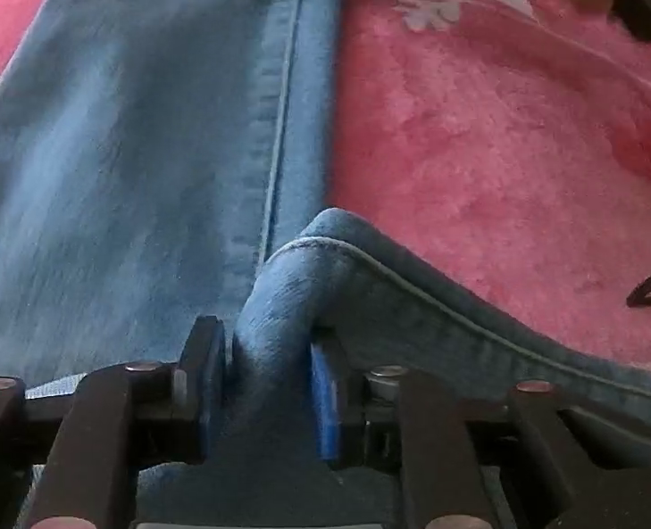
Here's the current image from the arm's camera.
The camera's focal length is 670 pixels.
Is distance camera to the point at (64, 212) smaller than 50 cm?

yes

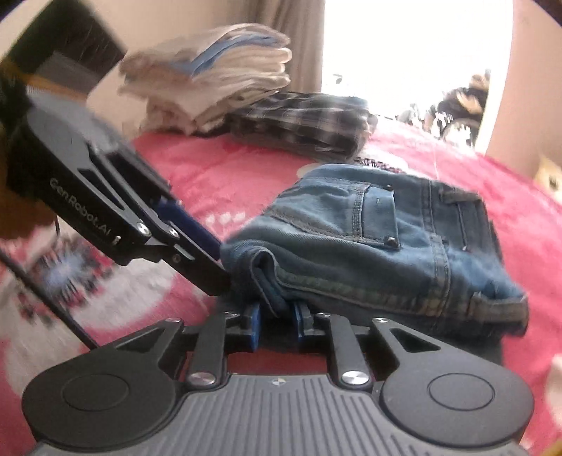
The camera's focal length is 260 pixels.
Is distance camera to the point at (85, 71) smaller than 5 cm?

no

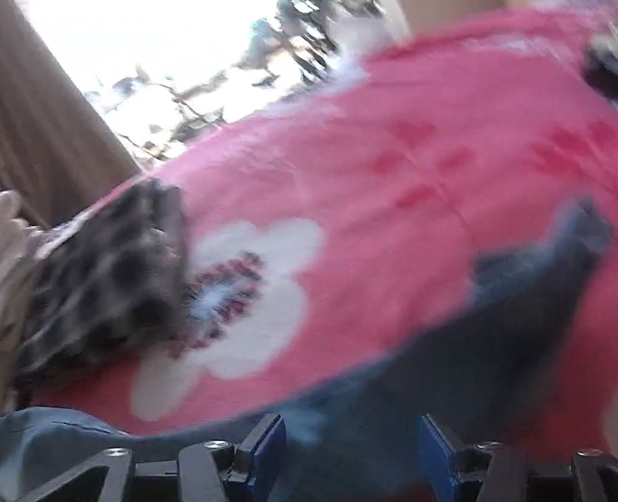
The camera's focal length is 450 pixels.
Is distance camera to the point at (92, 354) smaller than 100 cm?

yes

